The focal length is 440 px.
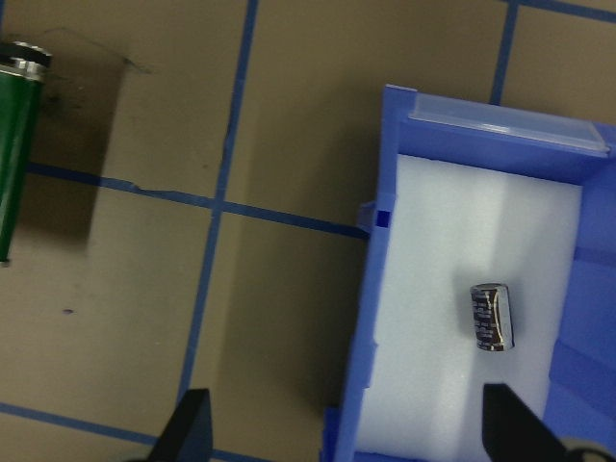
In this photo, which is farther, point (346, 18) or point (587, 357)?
point (346, 18)

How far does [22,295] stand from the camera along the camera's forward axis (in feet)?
1.409

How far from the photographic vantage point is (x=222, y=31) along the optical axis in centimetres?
41.5

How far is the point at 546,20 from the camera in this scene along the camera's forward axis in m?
0.408

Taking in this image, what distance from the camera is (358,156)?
1.368ft

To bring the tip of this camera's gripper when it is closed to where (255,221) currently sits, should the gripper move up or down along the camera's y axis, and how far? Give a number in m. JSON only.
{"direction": "up", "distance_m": 0.066}

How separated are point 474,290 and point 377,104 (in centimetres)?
19.1

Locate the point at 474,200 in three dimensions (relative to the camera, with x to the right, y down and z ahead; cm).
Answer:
(14.8, -2.5, 41.0)

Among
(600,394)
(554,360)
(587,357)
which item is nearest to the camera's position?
(600,394)

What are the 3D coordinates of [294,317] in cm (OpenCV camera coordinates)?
(-1.9, 8.5, 42.5)

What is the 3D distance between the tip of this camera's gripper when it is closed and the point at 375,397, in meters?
0.282

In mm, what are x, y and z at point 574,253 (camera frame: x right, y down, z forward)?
(240, 24, 410)

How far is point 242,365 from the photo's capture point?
0.428 meters

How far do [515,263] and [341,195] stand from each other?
0.173 meters

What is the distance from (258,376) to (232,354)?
0.033 meters

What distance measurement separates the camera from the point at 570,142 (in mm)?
358

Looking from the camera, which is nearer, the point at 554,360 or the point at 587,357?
the point at 587,357

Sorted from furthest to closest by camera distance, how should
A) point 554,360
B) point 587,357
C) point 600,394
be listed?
point 554,360, point 587,357, point 600,394

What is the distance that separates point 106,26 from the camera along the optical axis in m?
0.416

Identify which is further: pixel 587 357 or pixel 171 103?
pixel 171 103

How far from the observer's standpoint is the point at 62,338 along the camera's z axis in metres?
0.431

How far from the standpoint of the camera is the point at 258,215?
42.1 cm

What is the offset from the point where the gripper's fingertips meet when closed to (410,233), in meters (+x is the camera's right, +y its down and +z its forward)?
(0.079, -0.055, 0.252)

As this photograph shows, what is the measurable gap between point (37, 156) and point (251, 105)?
210 millimetres

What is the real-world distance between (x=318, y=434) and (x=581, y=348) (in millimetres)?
249

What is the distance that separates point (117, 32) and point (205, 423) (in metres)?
0.400

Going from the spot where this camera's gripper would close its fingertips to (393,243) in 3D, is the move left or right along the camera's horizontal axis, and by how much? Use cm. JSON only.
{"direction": "right", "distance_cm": 6.3}
